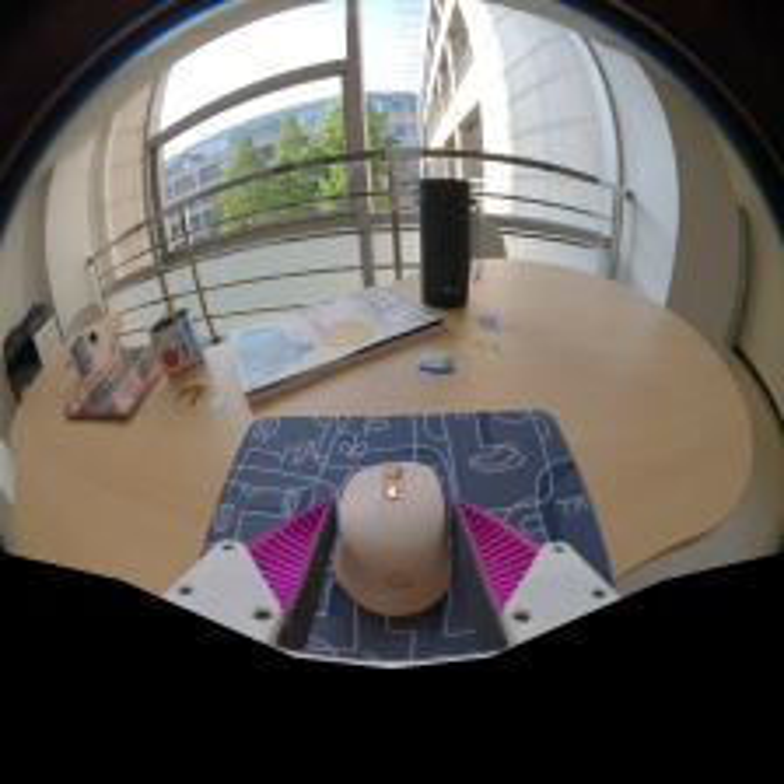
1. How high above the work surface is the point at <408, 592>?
3.3 cm
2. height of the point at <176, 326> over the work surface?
8.4 cm
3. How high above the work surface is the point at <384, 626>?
0.0 cm
